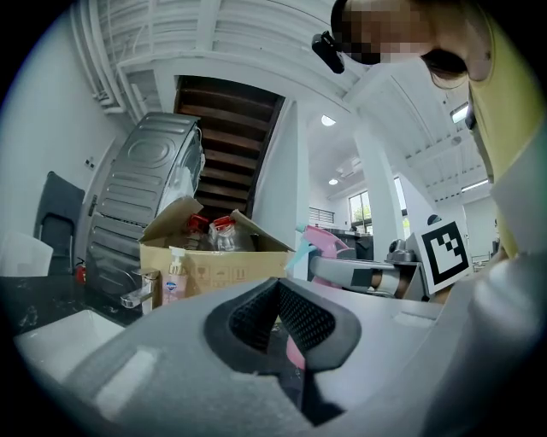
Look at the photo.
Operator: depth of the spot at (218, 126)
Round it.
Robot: 1.4 m
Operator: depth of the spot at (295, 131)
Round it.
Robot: 1.0 m
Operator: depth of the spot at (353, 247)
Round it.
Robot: 1.0 m
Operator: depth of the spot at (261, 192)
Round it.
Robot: 2.0 m
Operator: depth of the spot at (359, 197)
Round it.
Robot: 6.6 m
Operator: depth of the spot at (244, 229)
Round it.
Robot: 0.7 m
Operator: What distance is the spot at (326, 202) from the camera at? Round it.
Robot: 6.7 m
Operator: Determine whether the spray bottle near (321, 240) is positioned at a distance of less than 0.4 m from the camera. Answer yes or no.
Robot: yes
